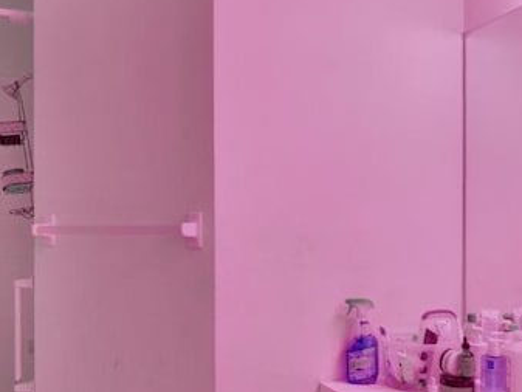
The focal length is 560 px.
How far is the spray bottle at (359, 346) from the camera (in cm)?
159.2
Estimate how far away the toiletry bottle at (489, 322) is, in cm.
149.4
